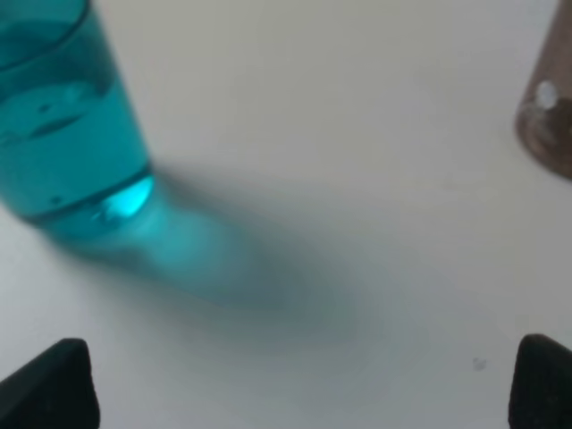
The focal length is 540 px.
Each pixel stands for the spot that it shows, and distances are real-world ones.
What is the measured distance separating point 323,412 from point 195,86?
0.578ft

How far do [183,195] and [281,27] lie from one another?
4.88 inches

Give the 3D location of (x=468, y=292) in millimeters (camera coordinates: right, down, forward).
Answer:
(72, 31, 220)

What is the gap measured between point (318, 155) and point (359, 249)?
0.054 meters

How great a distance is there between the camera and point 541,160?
24.9 cm

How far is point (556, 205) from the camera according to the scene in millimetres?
244

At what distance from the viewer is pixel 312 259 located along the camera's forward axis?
227 mm

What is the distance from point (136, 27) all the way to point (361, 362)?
0.716 ft

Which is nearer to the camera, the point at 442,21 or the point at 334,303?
the point at 334,303

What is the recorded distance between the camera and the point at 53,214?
0.690 ft

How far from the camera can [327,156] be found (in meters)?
0.259

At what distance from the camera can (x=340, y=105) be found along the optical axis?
0.278m

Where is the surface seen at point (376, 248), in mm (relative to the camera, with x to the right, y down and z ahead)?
(38, 14, 231)

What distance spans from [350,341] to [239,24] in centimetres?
19.3

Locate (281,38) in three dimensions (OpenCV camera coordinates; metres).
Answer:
(-0.003, -0.098, 0.304)

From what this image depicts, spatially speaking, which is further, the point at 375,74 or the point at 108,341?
the point at 375,74

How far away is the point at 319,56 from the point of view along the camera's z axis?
297 millimetres

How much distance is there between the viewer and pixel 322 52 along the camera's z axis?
0.982 feet

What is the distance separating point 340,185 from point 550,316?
3.97 inches

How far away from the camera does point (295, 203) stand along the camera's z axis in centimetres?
24.4

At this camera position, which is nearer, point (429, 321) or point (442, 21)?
point (429, 321)
